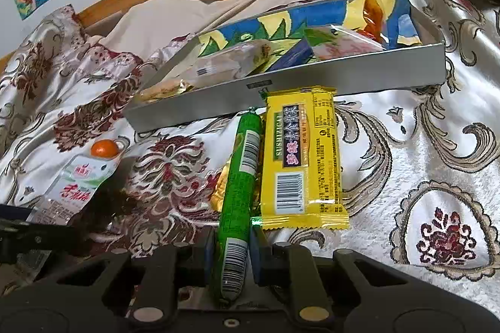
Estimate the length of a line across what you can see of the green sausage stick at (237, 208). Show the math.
True size ≈ 1.7 cm
Edges: (222, 206), (251, 210)
Apparent size = √((251 - 222)² + (210 - 206)²) = 29 px
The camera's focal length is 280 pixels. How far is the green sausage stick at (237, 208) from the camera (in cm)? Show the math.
Depth = focal length × true size / apparent size = 280 × 1.7 / 29 = 16.4 cm
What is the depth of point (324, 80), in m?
0.218
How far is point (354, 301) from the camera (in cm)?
6.3
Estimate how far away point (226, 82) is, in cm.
25.1
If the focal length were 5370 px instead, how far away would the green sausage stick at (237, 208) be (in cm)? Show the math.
Depth = focal length × true size / apparent size = 5370 × 1.7 / 29 = 314.8 cm
